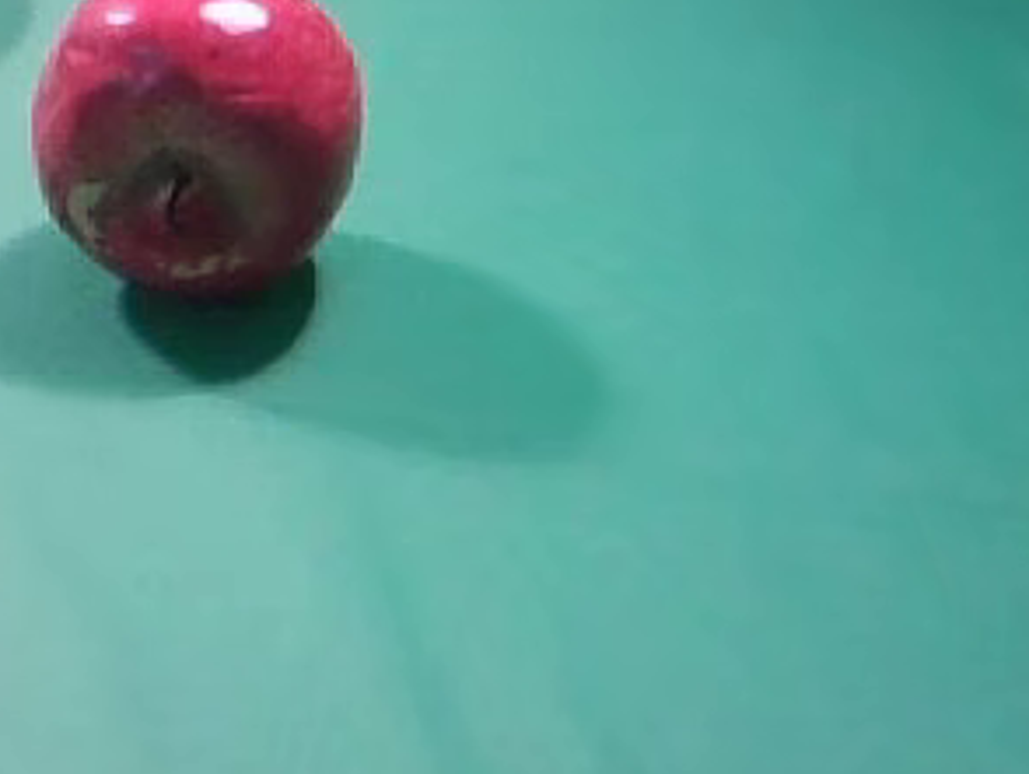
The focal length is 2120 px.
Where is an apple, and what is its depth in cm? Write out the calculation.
Location: (194, 117)
Edge pixels: (33, 122), (362, 122)
Span in pixels = 362 - 33 = 329 px
Physical span ≈ 7.0 cm
Distance = focal length * physical span / span in pixels = 2120 * 7.0 / 329 = 45.1 cm
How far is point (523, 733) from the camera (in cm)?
38.4
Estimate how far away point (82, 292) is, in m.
0.50
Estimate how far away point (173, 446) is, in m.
0.45
